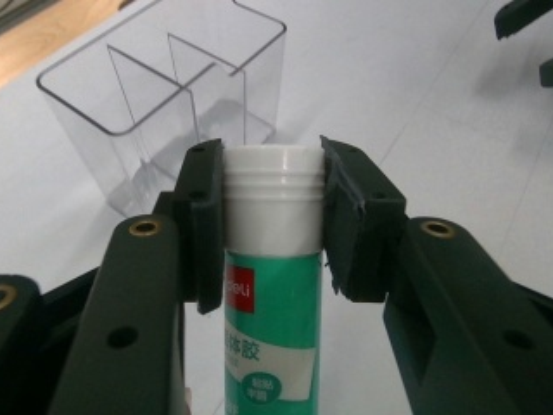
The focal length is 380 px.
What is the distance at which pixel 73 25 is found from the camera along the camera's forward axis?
0.382 meters

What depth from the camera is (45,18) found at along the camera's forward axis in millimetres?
386

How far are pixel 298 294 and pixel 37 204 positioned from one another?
0.240 metres

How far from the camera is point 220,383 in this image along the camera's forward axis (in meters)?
0.197

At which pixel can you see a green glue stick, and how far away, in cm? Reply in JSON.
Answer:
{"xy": [273, 260], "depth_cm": 7.9}

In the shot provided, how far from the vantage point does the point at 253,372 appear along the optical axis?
0.260 ft

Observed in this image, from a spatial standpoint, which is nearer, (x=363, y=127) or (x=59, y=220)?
(x=59, y=220)

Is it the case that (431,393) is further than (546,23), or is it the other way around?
(546,23)

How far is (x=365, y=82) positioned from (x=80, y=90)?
0.232m

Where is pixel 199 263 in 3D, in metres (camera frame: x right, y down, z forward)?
(-0.016, 0.012, 0.078)

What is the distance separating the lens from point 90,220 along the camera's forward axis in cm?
24.3

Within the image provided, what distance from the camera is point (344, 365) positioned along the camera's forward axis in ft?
0.670

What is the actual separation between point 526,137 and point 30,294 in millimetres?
347

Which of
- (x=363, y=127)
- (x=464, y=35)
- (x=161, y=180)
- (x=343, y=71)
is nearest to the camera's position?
(x=161, y=180)

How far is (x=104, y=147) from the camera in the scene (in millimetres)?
169

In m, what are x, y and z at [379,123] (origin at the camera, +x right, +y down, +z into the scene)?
(0.081, -0.066, 0.304)

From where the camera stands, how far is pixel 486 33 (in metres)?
0.377

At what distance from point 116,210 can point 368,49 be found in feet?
0.877
